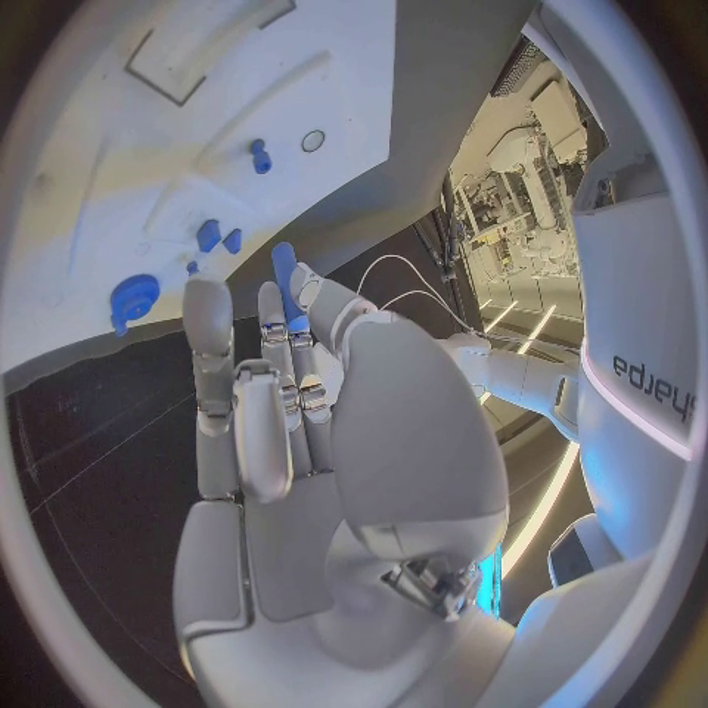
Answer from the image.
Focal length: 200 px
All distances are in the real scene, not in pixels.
> How far is it from the spot at pixel (x=447, y=202) over to the spot at pixel (x=406, y=139)?
0.439m
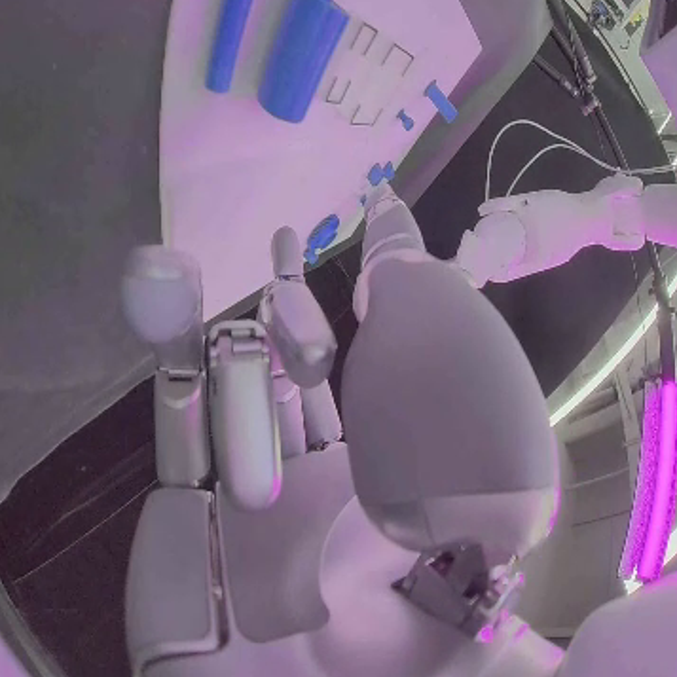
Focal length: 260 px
> How far is it from the spot at pixel (x=139, y=114) over to the thin blue bar at (x=232, y=27)?
0.061m
